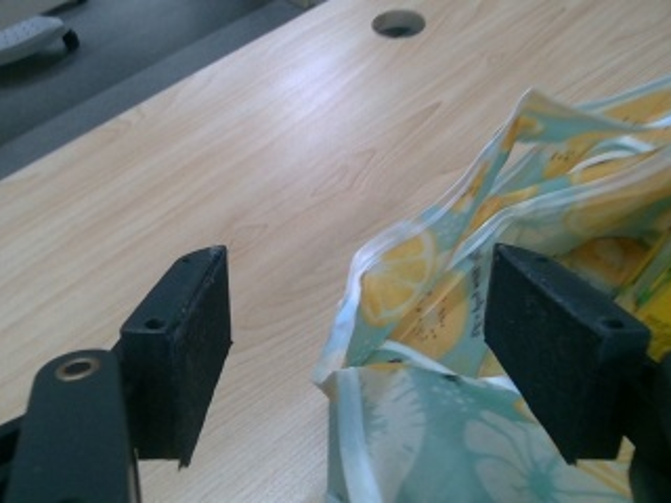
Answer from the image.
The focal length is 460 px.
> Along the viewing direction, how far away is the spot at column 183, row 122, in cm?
37.0 centimeters
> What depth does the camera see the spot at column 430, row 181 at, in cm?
31.5 centimeters
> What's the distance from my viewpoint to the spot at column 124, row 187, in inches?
13.1 inches
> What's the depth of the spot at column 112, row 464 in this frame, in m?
0.048 meters
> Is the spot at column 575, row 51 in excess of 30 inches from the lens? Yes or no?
no
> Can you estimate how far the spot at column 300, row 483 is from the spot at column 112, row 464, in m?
0.189 meters
